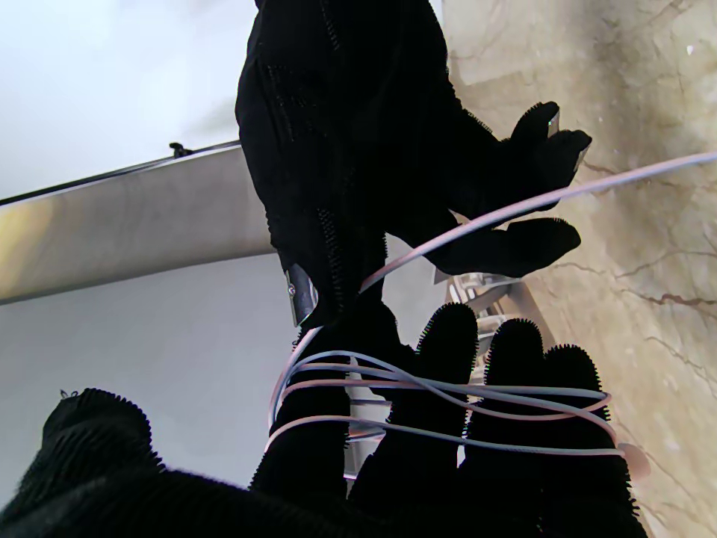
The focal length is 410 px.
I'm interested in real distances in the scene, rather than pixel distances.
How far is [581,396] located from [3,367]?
2.889 feet

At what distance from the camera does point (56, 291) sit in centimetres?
80.2

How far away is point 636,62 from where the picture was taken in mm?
245

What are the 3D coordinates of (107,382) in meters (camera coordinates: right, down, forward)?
(-0.375, 0.172, 0.636)

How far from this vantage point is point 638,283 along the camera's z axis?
0.292 m

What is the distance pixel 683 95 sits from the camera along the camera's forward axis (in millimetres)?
213

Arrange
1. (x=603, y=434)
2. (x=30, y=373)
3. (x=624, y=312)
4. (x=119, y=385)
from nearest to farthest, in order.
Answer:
(x=603, y=434) → (x=624, y=312) → (x=119, y=385) → (x=30, y=373)

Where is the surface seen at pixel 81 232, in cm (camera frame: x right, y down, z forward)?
(-58.5, -7.7, 91.5)

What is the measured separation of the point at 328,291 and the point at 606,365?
14.19 inches

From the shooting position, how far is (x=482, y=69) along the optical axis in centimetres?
55.6

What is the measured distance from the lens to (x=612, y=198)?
30.4 cm

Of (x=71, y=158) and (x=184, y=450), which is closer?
(x=184, y=450)

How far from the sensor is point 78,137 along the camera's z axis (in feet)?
5.163

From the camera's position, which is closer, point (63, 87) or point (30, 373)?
point (30, 373)

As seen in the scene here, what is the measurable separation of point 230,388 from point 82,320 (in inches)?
13.28

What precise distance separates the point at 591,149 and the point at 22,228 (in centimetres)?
114.3

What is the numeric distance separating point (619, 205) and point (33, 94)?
5.919 feet

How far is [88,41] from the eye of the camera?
4.444 feet

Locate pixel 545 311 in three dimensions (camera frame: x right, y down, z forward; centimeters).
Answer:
(24.5, 5.6, 51.3)

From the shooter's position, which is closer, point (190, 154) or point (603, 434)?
point (603, 434)

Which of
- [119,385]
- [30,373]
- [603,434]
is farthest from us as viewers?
[30,373]

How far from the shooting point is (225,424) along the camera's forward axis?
0.551m

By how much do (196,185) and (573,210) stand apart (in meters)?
0.819
